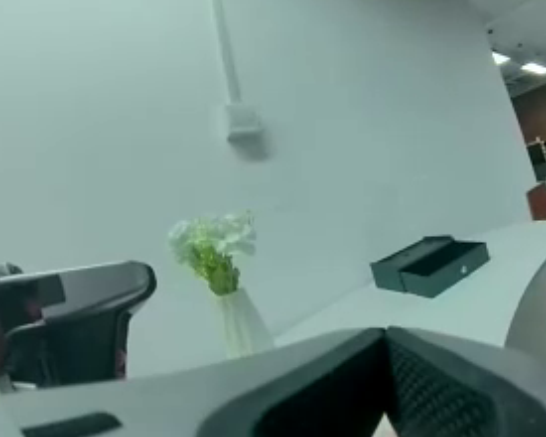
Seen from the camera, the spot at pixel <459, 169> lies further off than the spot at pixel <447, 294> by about 60.0cm.
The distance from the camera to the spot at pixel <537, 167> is 279.6cm.
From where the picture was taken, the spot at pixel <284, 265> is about 86.3cm away.
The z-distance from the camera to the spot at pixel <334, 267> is 91.3cm.
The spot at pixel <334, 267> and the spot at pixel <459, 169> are 83.5cm apart.
